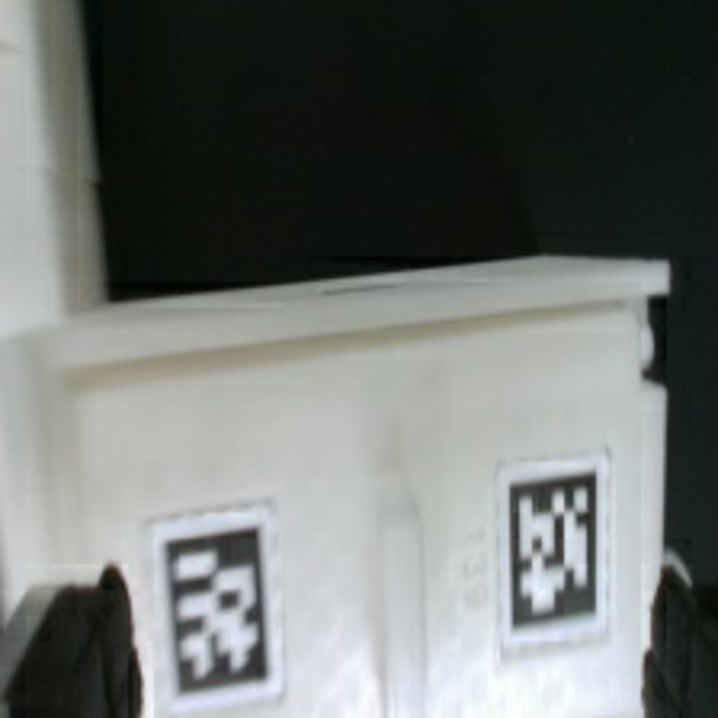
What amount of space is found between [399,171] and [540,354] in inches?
2.59

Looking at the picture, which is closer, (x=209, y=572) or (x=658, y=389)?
(x=209, y=572)

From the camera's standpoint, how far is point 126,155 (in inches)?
5.96

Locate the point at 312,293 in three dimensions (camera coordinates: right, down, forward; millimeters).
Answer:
(-16, -11, 159)

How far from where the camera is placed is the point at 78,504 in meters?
0.106

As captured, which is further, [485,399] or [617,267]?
[617,267]

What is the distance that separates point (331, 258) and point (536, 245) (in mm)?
67

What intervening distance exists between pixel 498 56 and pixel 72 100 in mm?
125

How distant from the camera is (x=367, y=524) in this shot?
0.363 ft

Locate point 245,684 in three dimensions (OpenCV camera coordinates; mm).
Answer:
(-26, 41, 113)

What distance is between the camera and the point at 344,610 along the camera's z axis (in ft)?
0.368

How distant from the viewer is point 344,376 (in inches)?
4.24

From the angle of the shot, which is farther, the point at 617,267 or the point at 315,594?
the point at 617,267

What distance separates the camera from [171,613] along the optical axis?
11.0 cm

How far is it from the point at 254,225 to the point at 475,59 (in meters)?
0.076

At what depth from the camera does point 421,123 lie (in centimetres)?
16.0

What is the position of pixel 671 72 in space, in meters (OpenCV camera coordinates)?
(0.102, -0.052, 0.168)

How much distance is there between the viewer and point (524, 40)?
161 millimetres

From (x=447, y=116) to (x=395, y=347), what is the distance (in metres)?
0.070

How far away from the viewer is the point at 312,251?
15.9 centimetres
